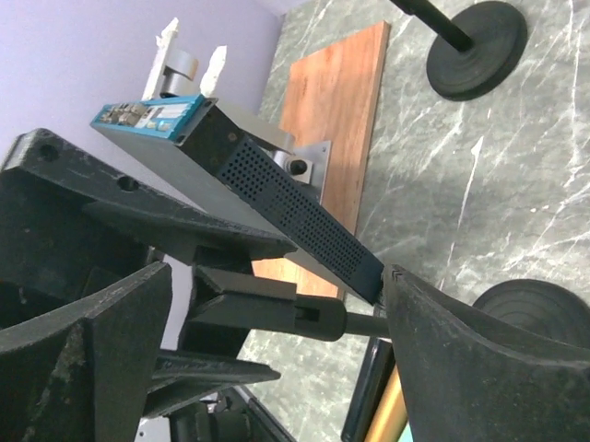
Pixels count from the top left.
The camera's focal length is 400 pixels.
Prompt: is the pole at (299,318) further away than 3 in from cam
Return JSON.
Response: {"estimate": true}

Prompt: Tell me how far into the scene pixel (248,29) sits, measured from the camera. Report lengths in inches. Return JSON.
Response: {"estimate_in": 32.7}

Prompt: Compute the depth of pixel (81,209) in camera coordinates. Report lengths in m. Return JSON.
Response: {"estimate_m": 0.180}

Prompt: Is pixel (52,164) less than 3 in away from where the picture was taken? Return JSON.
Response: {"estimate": false}

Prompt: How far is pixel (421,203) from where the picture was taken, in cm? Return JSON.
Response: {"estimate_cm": 46.3}

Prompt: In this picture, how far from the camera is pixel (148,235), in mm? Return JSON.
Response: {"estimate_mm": 190}

